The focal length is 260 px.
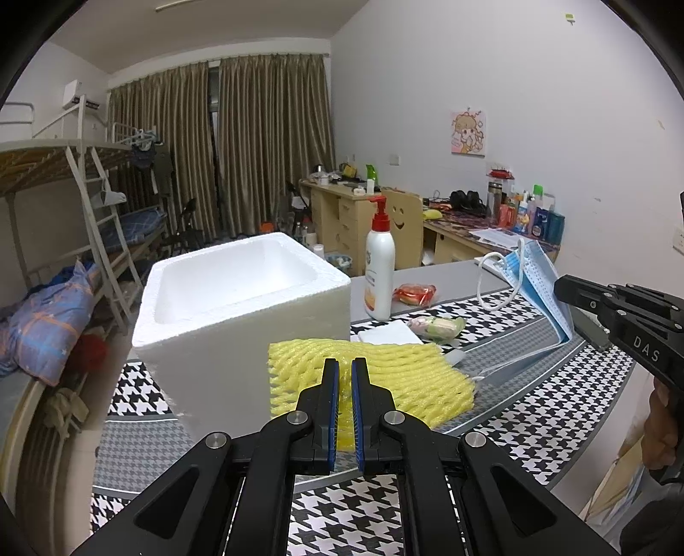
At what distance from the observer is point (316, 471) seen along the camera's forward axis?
64 mm

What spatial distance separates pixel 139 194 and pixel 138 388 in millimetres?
3798

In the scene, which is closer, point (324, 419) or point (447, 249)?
point (324, 419)

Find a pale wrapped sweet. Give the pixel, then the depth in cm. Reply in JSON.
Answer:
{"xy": [436, 327], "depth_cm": 36.7}

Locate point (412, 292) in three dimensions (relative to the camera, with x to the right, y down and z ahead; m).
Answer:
(0.128, -0.010, 0.481)

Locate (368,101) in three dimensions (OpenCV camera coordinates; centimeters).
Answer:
(25.7, -211.3, 224.4)

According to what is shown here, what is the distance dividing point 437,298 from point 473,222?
0.841 meters

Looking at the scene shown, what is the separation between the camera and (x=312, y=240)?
2.854 m

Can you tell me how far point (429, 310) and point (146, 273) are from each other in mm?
3065

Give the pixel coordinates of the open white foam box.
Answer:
(239, 300)

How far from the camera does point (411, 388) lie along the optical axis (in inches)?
4.91

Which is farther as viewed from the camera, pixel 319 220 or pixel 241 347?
pixel 319 220

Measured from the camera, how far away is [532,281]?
0.516 ft

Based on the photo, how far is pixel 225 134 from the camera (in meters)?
2.779

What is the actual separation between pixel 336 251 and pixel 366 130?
142.0cm

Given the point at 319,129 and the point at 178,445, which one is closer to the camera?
the point at 178,445

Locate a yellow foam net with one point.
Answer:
(384, 372)

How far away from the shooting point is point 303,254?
261 millimetres

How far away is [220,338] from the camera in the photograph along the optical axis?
163 mm

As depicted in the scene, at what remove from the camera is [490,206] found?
1.147 meters

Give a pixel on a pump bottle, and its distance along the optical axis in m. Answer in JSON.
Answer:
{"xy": [379, 270], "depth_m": 0.394}
